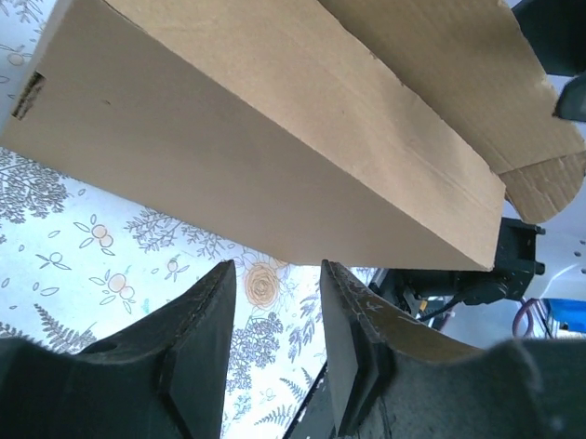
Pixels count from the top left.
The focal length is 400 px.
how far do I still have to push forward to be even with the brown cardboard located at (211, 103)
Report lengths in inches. About 1.7 in.
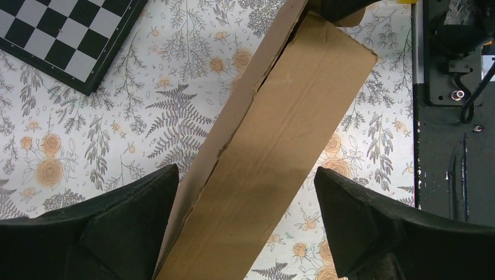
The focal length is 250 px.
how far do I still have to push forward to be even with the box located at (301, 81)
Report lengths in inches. About 2.2 in.
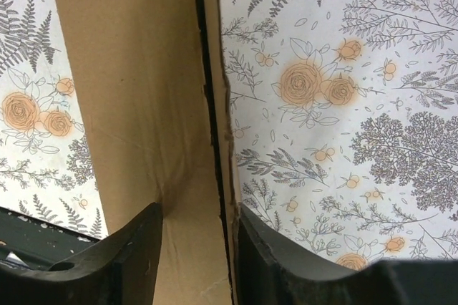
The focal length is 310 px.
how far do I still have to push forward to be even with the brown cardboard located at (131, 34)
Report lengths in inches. About 1.7 in.
